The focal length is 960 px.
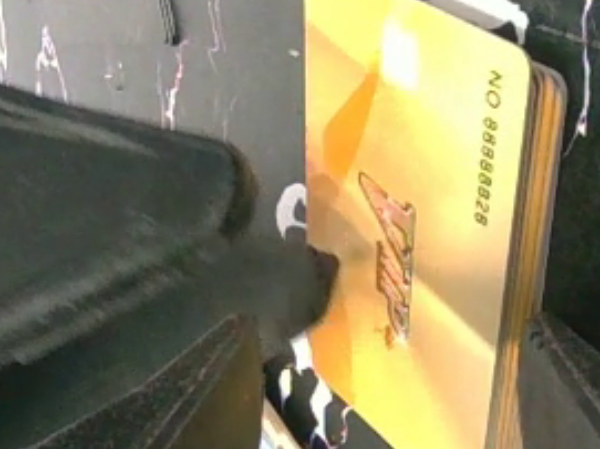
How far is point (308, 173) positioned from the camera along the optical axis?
0.599ft

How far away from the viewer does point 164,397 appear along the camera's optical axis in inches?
4.21

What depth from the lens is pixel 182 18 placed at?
225 mm

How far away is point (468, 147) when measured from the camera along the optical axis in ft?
0.457

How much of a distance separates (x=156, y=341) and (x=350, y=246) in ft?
0.126

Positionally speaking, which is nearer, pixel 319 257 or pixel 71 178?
pixel 71 178

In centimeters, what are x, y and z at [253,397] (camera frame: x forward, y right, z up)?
(13.9, -0.6, -2.5)

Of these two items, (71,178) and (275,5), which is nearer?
(71,178)

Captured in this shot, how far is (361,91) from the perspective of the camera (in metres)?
0.159

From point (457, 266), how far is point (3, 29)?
258mm

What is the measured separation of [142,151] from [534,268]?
0.059 meters

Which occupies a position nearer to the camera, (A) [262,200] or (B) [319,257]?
(B) [319,257]

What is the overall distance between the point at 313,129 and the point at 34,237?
0.063 meters

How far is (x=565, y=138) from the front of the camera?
13.1 cm

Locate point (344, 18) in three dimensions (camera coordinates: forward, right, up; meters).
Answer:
(0.158, 0.008, 0.034)

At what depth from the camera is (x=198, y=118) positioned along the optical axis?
0.235 m

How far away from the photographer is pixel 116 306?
5.04 inches

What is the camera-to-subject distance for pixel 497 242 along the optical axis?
0.140 metres

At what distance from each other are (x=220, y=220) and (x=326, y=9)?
5.3cm

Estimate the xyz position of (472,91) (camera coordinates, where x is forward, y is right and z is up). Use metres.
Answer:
(0.135, 0.025, 0.019)

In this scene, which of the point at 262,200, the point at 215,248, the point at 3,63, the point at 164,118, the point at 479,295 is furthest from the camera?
the point at 3,63

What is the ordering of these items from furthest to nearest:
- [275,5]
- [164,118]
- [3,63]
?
[3,63], [164,118], [275,5]

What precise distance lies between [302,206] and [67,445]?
0.371 feet
